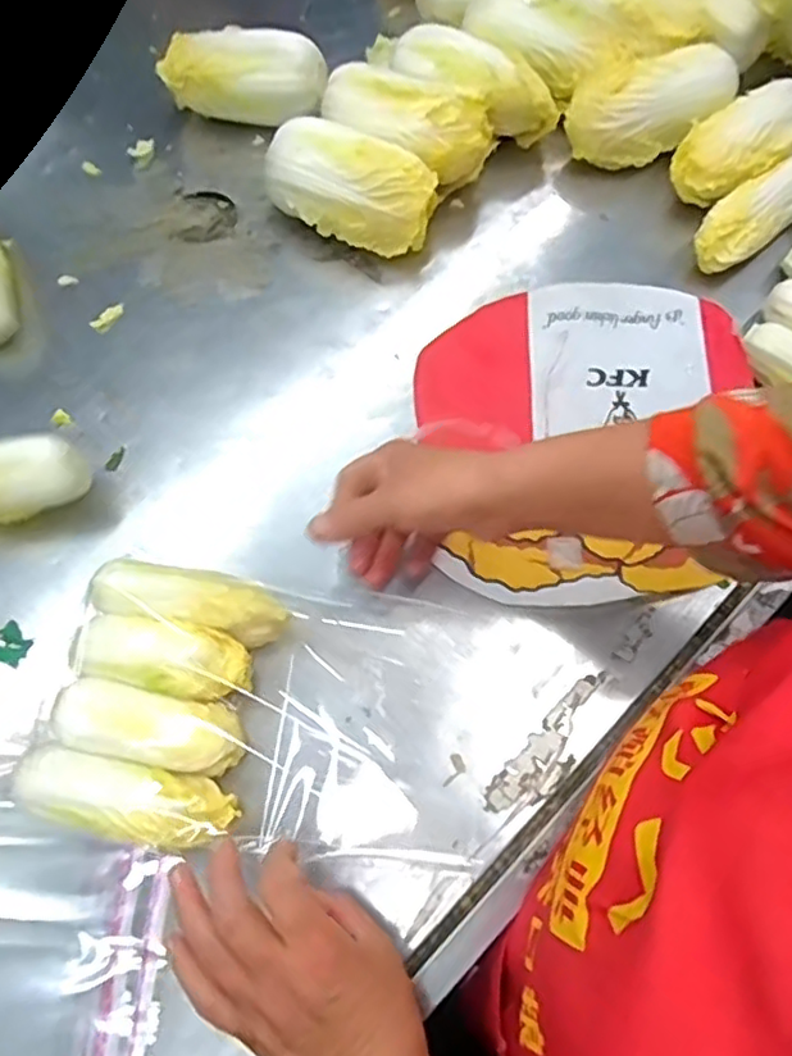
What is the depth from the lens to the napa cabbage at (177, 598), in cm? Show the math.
Edges: (92, 578), (286, 625)
True size parallel to the image plane ≈ 13.3 cm
Apparent size = √((286 - 92)² + (625 - 578)²) = 200 px
Focal length ≈ 720 px
Depth = focal length × true size / apparent size = 720 × 13.3 / 200 = 47.9 cm
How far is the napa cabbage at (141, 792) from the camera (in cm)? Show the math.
Edges: (12, 779), (235, 825)
True size parallel to the image plane ≈ 13.7 cm
Apparent size = √((235 - 12)² + (825 - 779)²) = 228 px
Depth = focal length × true size / apparent size = 720 × 13.7 / 228 = 43.3 cm
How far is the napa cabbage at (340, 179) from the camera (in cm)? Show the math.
Edges: (265, 156), (431, 216)
True size parallel to the image plane ≈ 14.4 cm
Apparent size = √((431 - 265)² + (216 - 156)²) = 177 px
Depth = focal length × true size / apparent size = 720 × 14.4 / 177 = 58.6 cm
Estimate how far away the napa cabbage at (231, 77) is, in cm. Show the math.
Edges: (156, 64), (325, 84)
True size parallel to the image plane ≈ 15.2 cm
Apparent size = √((325 - 156)² + (84 - 64)²) = 170 px
Depth = focal length × true size / apparent size = 720 × 15.2 / 170 = 64.4 cm
